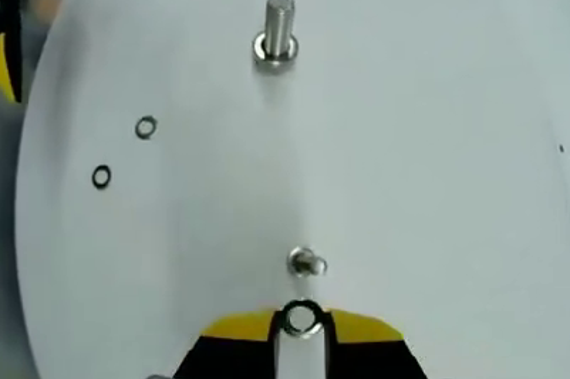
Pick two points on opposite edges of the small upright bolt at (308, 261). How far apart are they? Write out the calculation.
Physical size ≈ 2.6 cm
Edges: (287, 261), (326, 261)
Size in the image = 326 - 287 = 39 px
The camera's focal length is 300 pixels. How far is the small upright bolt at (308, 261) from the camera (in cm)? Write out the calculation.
Distance from the camera = focal length * physical size / size in the image = 300 * 2.6 / 39 = 20.0 cm
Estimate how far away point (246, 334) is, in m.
0.083
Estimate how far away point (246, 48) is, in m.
0.234
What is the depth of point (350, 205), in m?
0.213
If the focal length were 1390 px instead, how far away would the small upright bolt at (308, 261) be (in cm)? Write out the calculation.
Distance from the camera = focal length * physical size / size in the image = 1390 * 2.6 / 39 = 92.7 cm
